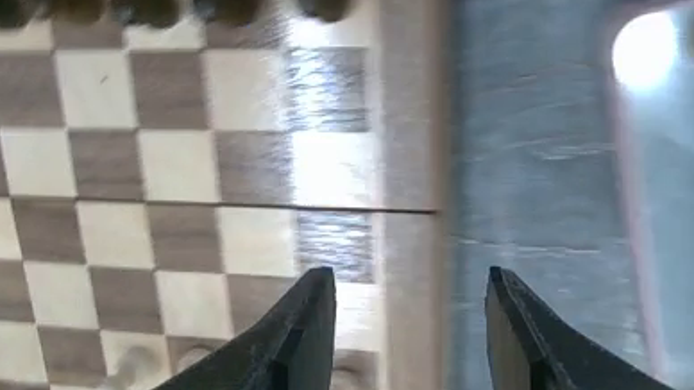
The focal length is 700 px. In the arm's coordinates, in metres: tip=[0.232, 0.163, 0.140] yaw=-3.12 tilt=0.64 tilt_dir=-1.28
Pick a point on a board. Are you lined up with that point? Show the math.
Board: at (74, 195)
Spot straight below the gripper: (475, 161)
Offset right in the image: about -0.158 m
Offset up in the image: about -0.013 m
Image right, in the arm's axes = (cos(yaw), sin(yaw)) = (cos(-3.12), sin(-3.12)) = (-1.000, -0.022)
Image up, in the arm's axes = (-sin(yaw), cos(yaw)) = (0.022, -1.000)
Move = offset right * image right + offset up * image up = -0.158 * (-1.000, -0.022) + (-0.013) * (0.022, -1.000) = (0.158, 0.016) m
New position = tip + move = (0.232, 0.163) + (0.158, 0.016) = (0.390, 0.179) m
Length of the move = sqrt(0.158^2 + 0.016^2) = 0.159 m
Lined up (within 0.02 m)? 0.159 >= 0.02, so no
